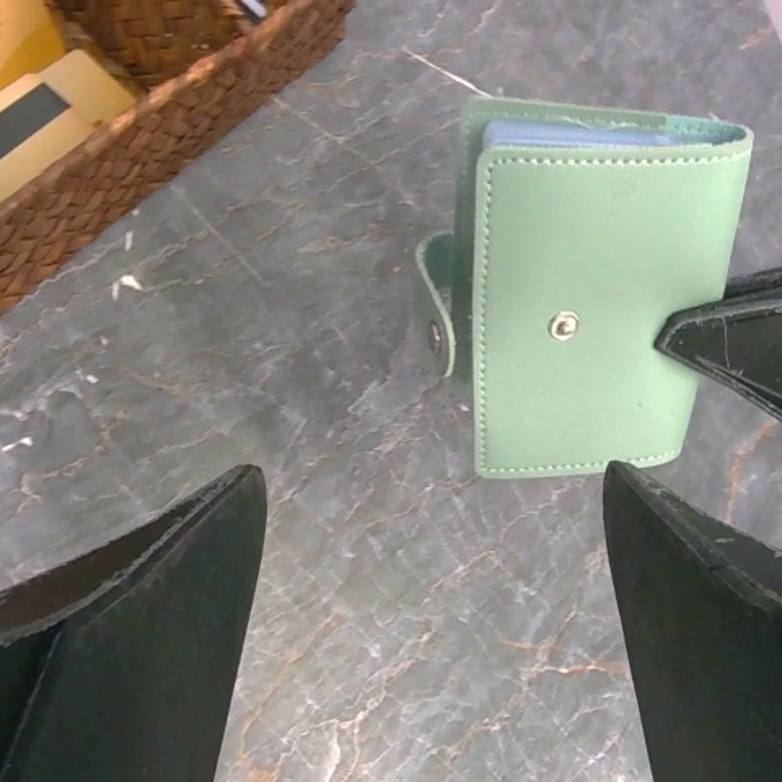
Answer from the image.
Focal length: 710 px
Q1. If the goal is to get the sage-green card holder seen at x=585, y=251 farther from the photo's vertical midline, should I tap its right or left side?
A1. left

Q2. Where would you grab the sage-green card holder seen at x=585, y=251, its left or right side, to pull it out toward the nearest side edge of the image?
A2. right

